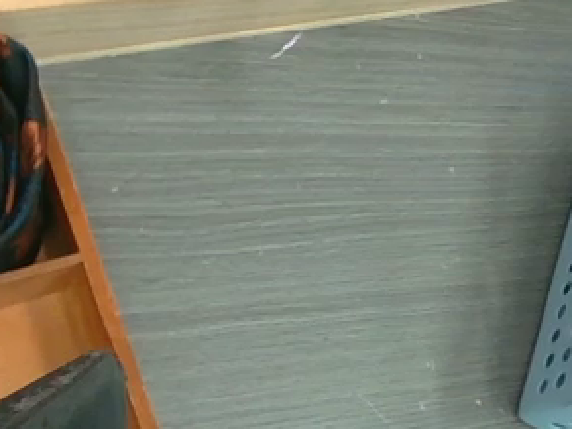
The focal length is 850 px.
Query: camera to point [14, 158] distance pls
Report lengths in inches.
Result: 12.9 in
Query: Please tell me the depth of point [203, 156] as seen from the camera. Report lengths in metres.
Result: 0.425 m
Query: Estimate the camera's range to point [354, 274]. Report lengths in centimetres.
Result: 43.3 cm
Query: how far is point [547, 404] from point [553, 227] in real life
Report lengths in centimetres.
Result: 12.1 cm
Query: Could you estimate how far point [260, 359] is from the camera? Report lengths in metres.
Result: 0.401 m
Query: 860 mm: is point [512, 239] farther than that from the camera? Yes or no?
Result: no
